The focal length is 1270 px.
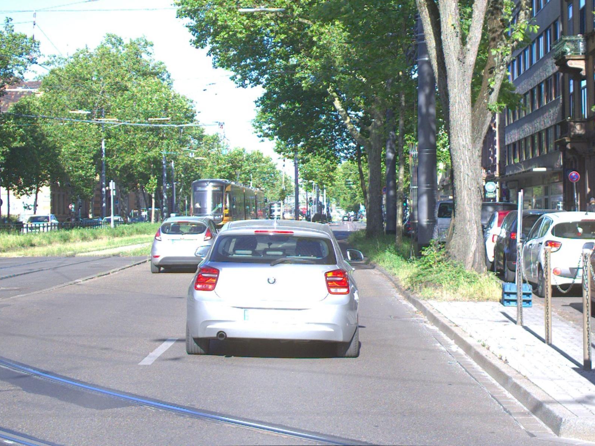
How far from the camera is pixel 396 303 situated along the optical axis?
21.1m

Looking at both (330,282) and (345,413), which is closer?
(345,413)

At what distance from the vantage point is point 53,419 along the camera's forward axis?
8.93 m

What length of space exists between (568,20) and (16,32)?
34.3m

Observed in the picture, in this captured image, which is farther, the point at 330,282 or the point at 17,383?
the point at 330,282

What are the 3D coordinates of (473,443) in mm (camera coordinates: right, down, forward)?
(1099, 1373, 7962)

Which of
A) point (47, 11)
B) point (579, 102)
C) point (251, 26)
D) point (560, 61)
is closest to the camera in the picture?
point (47, 11)

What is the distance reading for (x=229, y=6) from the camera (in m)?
49.3

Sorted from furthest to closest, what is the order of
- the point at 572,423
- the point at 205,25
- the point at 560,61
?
the point at 560,61 → the point at 205,25 → the point at 572,423

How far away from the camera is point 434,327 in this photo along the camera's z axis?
16.6 meters

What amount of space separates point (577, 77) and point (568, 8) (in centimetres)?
399

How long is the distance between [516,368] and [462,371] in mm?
899

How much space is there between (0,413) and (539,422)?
12.7 feet

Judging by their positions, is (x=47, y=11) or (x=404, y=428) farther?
(x=47, y=11)

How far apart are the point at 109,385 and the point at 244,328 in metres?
1.87

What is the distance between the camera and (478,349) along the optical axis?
1352 cm

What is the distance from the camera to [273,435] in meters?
8.37

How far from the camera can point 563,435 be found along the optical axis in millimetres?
8377

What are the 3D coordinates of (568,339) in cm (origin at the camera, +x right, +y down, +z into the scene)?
(304, 130, 1422)

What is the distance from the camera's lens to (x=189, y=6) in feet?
165

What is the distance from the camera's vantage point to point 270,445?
7.94 m

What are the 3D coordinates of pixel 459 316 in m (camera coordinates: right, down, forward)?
(2.17, 1.24, 17.07)

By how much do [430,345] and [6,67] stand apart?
220 ft
